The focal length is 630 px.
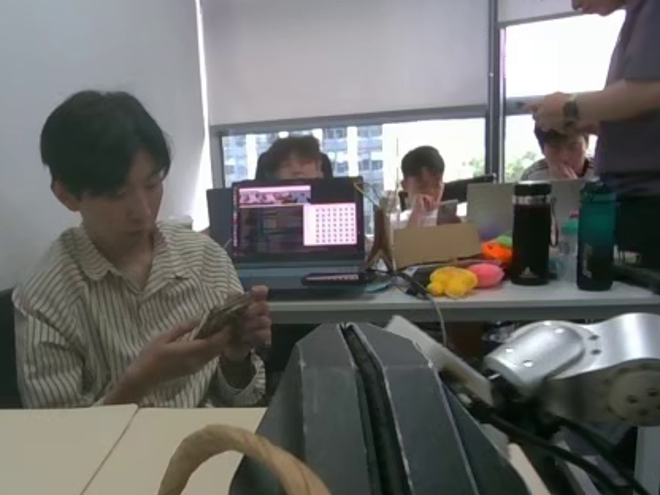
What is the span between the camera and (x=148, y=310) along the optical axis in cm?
99.2

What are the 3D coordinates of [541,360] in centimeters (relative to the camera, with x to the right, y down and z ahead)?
(13.1, 7.1, 39.5)

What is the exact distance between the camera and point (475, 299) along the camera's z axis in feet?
4.135

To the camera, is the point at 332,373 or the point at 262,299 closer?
the point at 332,373

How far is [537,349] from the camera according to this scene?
1.325ft

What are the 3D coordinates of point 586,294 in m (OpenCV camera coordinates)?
(0.485, 0.092, 1.225)

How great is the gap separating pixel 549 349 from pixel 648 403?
6.3cm

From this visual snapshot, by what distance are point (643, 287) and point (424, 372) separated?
1300 mm

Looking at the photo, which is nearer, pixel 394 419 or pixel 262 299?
pixel 394 419

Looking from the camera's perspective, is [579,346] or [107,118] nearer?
[579,346]

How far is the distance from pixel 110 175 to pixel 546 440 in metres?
0.716

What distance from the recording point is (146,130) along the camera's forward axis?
93.3 centimetres

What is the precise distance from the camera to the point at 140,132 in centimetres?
92.1

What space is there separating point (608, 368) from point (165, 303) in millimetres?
767

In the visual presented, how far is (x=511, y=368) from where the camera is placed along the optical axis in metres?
0.395

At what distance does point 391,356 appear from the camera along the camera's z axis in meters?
0.078

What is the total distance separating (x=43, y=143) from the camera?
90.7 cm

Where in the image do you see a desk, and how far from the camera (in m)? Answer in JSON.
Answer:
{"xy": [468, 294], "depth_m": 1.304}
